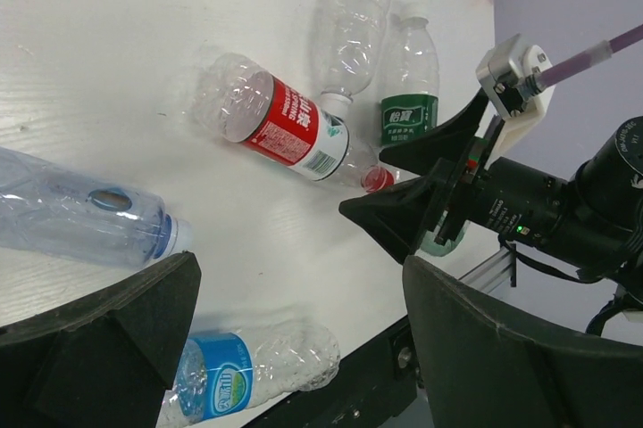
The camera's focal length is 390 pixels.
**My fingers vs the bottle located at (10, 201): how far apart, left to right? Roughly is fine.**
Best guess: 16 cm left.

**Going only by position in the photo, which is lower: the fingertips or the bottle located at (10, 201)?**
The fingertips are lower in the photo.

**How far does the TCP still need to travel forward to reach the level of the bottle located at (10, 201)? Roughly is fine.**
6 cm.

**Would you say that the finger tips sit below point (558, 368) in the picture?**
No.

